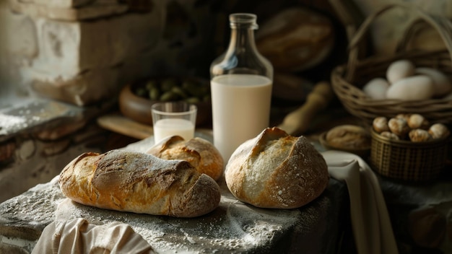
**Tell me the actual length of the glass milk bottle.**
approximately 0.8ft

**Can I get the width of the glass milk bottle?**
approximately 0.3ft

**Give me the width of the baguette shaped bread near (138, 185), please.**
approximately 0.3ft

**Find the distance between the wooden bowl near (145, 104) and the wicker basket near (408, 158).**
approximately 1.8ft

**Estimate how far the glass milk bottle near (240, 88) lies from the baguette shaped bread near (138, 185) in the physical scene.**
approximately 0.9ft

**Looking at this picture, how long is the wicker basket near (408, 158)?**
approximately 0.4ft

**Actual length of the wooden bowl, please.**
approximately 0.6ft

